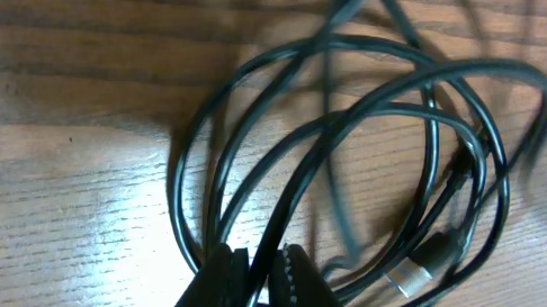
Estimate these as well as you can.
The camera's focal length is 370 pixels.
what depth is point <418, 231> at
(A) 17.2 centimeters
(B) 48.9 centimeters
(C) 29.0 centimeters
(D) 10.2 centimeters
Answer:
A
Tell me the distance from the camera to point <491, 140>.
(A) 28.8 centimeters
(B) 16.7 centimeters
(C) 49.7 centimeters
(D) 9.7 centimeters
Answer:
B
Which one is more distant from the lens: point <11, 177> or point <338, 25>?
(A) point <338, 25>
(B) point <11, 177>
Answer:
A
At what distance from the camera does point <238, 196> appear?
(A) 13.6 centimeters
(B) 9.5 centimeters
Answer:
A
What is the distance between point <338, 25> and point <418, 231>, measured point to point?
(A) 10.2 centimeters
(B) 5.3 centimeters
(C) 2.8 centimeters
Answer:
A
Is point <144, 231> less than 7 centimeters from the camera?
(A) Yes
(B) No
Answer:
B
Point <299, 61> from point <238, 196>, distance?
(A) 3.2 centimeters
(B) 5.4 centimeters
Answer:
B
Please report the distance between the lens and point <299, 61>.
(A) 18.5 centimeters
(B) 12.8 centimeters
Answer:
B
